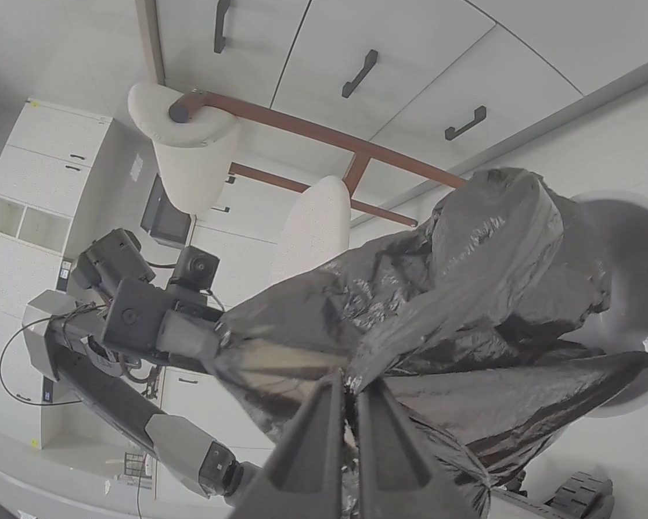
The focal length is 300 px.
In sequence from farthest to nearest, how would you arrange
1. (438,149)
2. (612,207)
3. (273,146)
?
(273,146) > (438,149) > (612,207)

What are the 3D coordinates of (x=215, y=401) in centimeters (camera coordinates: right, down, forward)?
(-58.8, 77.6, 154.4)

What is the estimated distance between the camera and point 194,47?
0.39 m

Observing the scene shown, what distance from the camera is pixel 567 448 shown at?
37.7 centimetres

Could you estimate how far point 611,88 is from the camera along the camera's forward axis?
33.0 cm

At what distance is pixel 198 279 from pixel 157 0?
15.89 inches

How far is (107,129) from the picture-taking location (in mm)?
1607

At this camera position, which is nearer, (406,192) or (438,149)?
(438,149)

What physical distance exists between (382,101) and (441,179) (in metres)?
0.20

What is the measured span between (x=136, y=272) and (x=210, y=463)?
35.6cm

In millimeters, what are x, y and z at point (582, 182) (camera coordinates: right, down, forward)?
(478, -129, 429)

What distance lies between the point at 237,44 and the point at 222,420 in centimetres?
173.3

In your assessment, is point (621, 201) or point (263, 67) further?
point (263, 67)

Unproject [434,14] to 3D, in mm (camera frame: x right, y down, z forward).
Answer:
(133, -296, 278)

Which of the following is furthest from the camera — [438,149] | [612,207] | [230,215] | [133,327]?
[230,215]

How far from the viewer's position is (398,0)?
271mm

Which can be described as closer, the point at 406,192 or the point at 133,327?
the point at 133,327

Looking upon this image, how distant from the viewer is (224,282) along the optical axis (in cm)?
162.4

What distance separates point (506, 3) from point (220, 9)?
357mm

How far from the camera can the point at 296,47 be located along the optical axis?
0.37m

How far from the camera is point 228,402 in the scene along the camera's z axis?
157.5 cm

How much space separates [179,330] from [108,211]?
2.31 metres

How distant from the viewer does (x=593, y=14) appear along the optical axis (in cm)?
20.0
